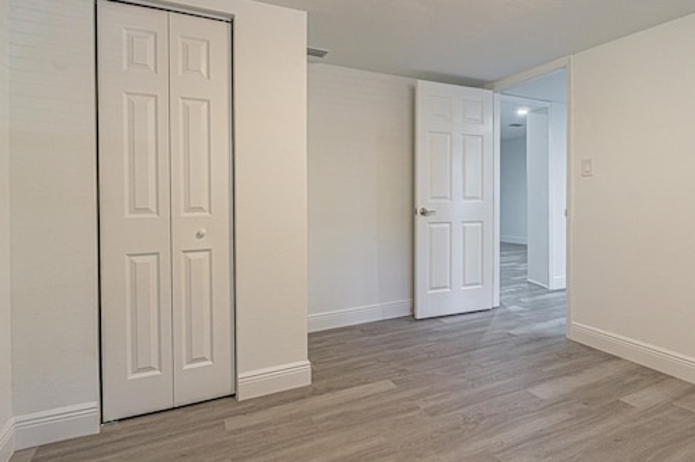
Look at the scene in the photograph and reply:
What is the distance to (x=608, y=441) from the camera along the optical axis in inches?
69.6

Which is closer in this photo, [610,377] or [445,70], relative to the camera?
[610,377]

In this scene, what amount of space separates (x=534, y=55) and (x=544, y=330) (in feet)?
7.08

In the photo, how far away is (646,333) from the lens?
253 cm

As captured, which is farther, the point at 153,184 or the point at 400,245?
the point at 400,245

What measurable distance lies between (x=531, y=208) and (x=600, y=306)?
241cm

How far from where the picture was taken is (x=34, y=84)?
1.80 metres

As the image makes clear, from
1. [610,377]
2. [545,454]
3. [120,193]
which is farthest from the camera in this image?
[610,377]

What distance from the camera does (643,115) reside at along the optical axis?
7.99ft

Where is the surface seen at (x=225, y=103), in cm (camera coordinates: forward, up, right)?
(215, 68, -64)

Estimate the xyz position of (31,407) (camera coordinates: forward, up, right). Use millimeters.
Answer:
(1889, -750, -1345)

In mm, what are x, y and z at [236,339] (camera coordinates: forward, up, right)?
(2258, -570, -584)

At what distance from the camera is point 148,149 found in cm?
203

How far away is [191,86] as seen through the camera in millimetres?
2081

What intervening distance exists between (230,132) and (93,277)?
933 mm

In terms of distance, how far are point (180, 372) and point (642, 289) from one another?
2791 millimetres

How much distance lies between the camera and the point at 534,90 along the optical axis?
3.96 metres

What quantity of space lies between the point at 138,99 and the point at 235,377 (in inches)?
59.2

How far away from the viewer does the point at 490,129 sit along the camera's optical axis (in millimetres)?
3677

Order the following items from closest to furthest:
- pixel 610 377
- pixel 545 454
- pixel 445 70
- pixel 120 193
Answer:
pixel 545 454, pixel 120 193, pixel 610 377, pixel 445 70

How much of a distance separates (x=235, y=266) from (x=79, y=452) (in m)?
0.98

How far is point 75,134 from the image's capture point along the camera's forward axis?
1.87 m
